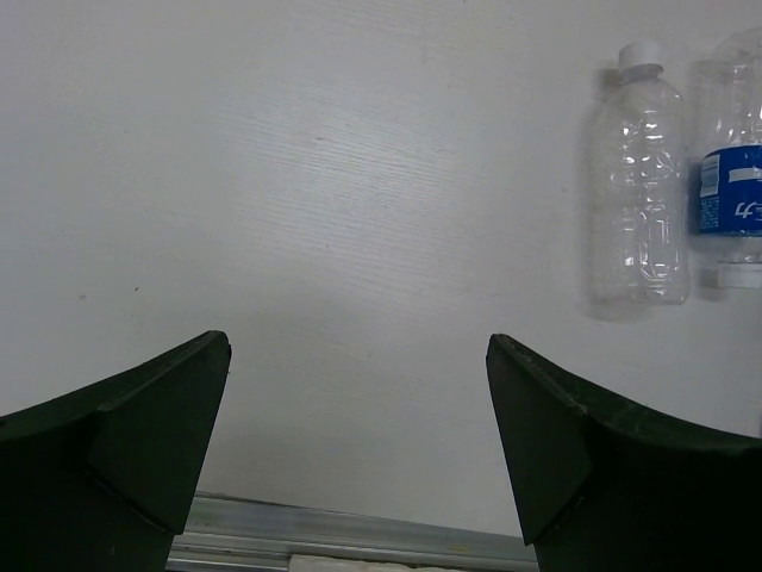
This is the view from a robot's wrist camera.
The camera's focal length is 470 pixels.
Q: Rotating the image by a half turn, which half holds the bottle at (638, 238), right or left?
A: Left
Q: Were the white cap at (644, 53) exchanged with an item placed at the very middle of the picture, in which direction, right or left, would the item be carried?
A: Right
Q: Would nudging the camera leftward bring the white cap at (644, 53) closer to the middle of the view?
A: No
